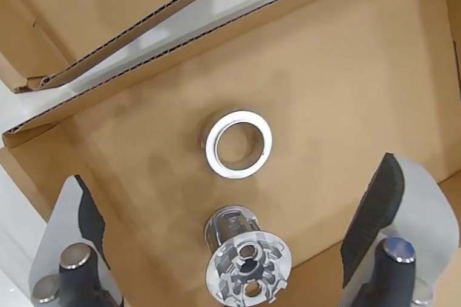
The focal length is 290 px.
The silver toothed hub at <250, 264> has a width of 0.05 meters.
